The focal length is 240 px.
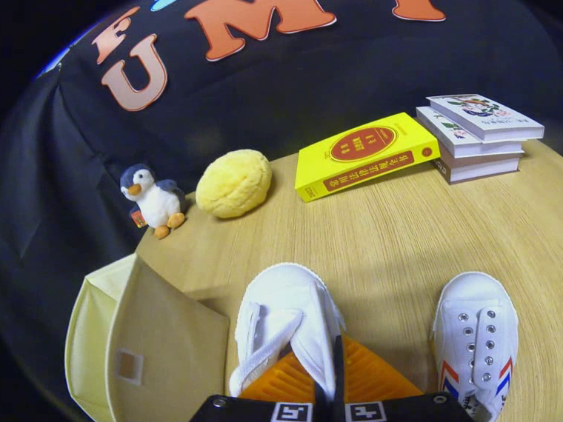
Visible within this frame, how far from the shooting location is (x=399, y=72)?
0.48 meters

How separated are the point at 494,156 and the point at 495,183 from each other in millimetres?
56

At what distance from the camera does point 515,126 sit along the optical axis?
0.25 metres

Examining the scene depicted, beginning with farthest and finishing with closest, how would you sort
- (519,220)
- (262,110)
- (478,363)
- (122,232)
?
1. (122,232)
2. (262,110)
3. (519,220)
4. (478,363)

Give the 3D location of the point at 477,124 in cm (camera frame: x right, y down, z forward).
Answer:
(31.5, -18.6, 29.0)

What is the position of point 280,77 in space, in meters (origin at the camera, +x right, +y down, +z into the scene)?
(-0.024, -0.417, 0.570)

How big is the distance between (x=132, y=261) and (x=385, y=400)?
0.828ft

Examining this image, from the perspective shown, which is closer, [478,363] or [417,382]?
[478,363]

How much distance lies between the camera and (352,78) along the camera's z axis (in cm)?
53.2

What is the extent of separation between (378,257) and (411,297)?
80 mm

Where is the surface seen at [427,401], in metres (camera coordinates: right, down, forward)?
(0.045, 0.073, 0.045)

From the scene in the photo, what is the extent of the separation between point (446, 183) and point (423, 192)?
0.05 meters

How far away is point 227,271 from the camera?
41.3 centimetres

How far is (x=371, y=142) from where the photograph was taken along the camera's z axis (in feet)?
1.41

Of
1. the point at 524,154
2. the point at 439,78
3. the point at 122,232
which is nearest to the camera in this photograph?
the point at 524,154

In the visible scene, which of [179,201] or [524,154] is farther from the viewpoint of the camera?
[179,201]

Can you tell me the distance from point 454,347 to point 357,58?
68.7 cm

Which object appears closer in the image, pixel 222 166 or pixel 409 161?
pixel 409 161

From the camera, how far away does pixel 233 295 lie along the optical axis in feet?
1.19

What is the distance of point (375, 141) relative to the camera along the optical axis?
425 millimetres

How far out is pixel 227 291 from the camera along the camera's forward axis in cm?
37.7

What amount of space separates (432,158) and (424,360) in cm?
35.8

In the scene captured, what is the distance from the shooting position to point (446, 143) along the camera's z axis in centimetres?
34.7
